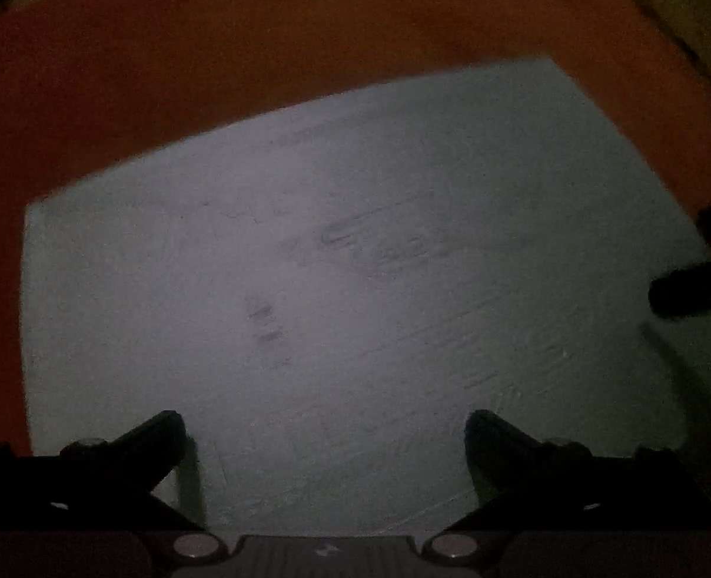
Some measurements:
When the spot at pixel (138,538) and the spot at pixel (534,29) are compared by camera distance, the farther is the spot at pixel (534,29).
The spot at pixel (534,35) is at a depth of 0.46 metres.
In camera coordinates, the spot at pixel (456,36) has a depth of 0.42 metres.
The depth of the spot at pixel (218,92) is 0.35 metres.
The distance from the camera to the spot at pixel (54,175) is 0.31 metres.
